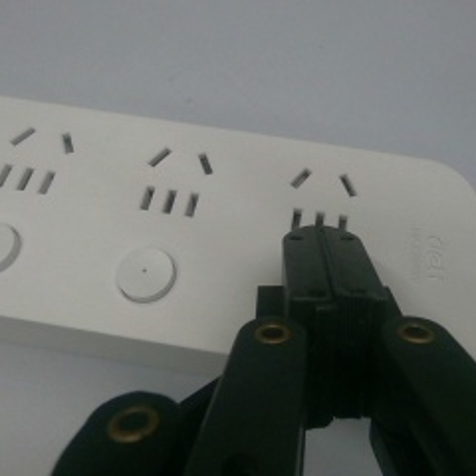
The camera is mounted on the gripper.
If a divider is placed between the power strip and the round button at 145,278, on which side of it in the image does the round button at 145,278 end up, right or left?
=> right
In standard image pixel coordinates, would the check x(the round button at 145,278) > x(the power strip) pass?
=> yes
